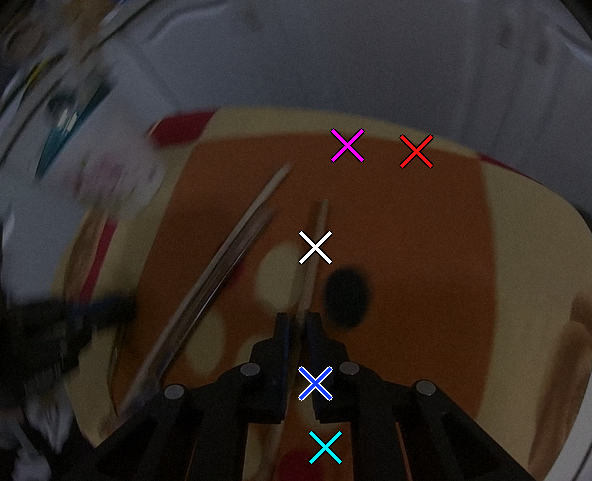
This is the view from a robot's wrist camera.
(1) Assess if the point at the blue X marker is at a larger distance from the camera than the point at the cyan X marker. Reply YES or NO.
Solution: NO.
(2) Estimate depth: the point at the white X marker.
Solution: 143 millimetres.
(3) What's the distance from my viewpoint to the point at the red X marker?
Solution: 157 millimetres.
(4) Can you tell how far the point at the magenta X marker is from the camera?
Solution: 175 millimetres.
